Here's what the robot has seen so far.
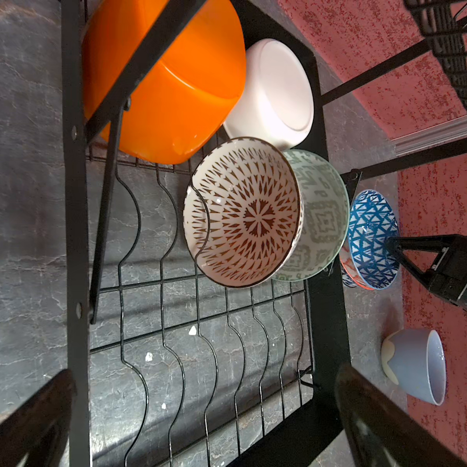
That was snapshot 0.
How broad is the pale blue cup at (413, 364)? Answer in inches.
about 5.0 inches

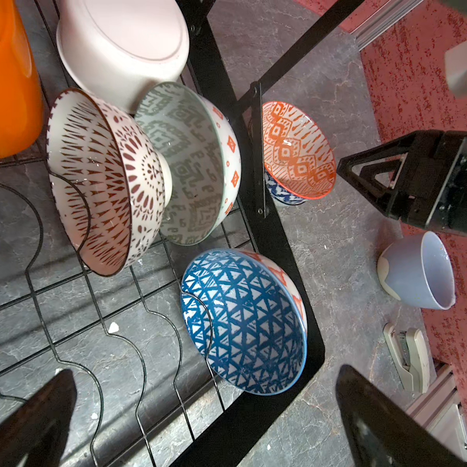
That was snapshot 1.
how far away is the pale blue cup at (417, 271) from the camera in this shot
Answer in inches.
about 15.7 inches

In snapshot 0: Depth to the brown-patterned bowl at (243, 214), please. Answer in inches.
about 10.2 inches

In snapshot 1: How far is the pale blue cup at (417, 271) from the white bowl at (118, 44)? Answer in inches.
about 18.8 inches

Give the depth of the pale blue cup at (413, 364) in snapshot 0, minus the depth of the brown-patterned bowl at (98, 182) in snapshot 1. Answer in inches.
9.1 inches

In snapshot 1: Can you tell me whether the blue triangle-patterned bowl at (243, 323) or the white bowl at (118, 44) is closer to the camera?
the white bowl

